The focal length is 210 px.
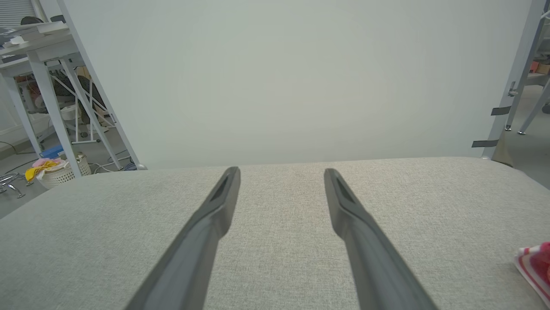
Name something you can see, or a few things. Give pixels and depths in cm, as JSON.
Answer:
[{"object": "basket", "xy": [56, 172], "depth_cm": 119.3}]

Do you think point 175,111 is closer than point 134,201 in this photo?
No

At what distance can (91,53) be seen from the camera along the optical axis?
641 mm

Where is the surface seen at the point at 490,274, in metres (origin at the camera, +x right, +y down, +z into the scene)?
(0.216, 0.121, 0.197)

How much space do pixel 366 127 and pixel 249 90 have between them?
1.162ft

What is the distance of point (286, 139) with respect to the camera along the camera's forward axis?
0.662 m

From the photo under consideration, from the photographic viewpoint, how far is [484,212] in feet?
0.881

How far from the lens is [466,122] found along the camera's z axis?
548 millimetres

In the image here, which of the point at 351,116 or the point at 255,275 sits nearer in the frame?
the point at 255,275

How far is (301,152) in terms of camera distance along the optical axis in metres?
0.676

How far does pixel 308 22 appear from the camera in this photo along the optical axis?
498 mm

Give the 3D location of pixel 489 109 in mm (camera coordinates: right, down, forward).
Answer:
(559, -115, 521)

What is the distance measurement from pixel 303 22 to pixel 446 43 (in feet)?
1.099

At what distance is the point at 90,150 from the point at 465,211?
8.502 ft

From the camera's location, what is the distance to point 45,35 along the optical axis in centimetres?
67.6

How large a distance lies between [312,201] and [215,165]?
52.5cm

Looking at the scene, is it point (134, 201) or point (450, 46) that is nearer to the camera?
point (134, 201)

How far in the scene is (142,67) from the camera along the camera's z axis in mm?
633
